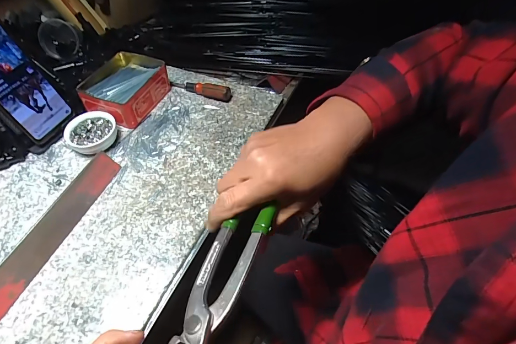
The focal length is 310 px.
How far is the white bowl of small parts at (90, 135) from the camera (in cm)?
45.4
